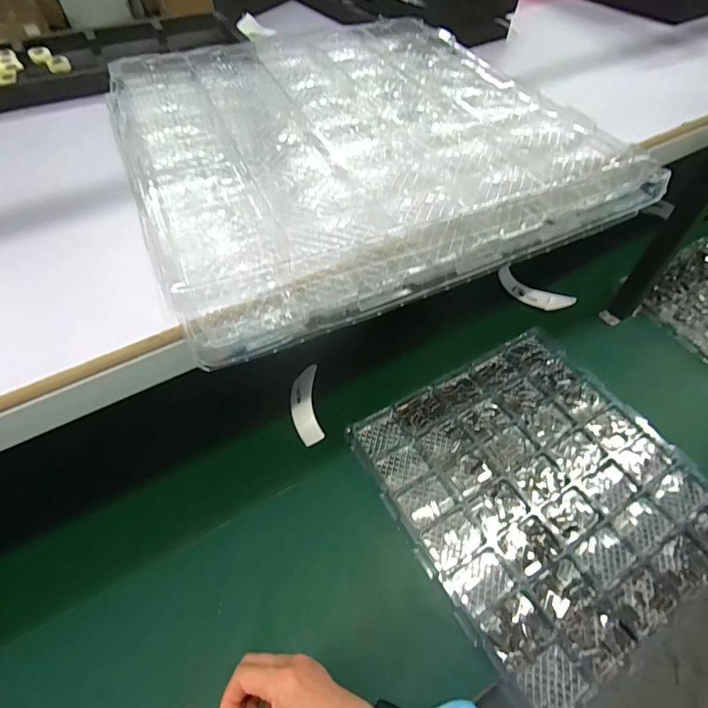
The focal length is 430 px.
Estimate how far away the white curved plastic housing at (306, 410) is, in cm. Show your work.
Endpoints: (302, 372), (310, 447)
True size ≈ 14.6 cm
Size in pixels = √((310 − 302)² + (447 − 372)²) = 75 px
Distance from the camera = focal length × true size / size in pixels = 430 × 14.6 / 75 = 83.7 cm
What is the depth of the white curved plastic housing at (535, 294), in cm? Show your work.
Endpoints: (497, 271), (572, 306)
True size ≈ 19.6 cm
Size in pixels = √((572 − 497)² + (306 − 271)²) = 83 px
Distance from the camera = focal length × true size / size in pixels = 430 × 19.6 / 83 = 101.5 cm
